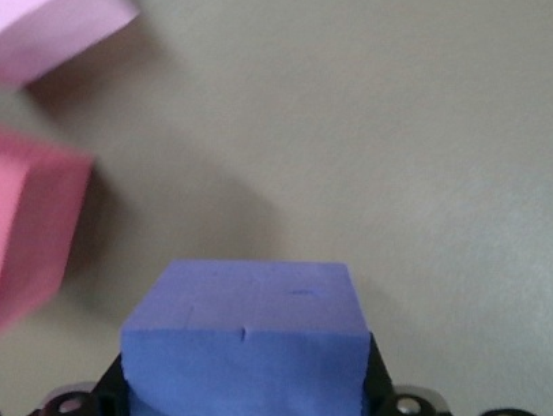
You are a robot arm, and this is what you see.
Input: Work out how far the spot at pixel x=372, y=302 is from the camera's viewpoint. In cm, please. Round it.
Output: Approximately 23 cm.
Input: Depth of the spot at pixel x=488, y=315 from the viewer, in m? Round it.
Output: Approximately 0.23 m.
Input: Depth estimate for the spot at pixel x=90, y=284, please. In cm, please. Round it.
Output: Approximately 23 cm.
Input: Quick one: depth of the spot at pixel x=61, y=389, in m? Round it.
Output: Approximately 0.24 m.
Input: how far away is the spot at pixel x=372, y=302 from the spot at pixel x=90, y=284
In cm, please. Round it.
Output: Approximately 12 cm.
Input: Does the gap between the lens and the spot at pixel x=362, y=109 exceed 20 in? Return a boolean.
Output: False
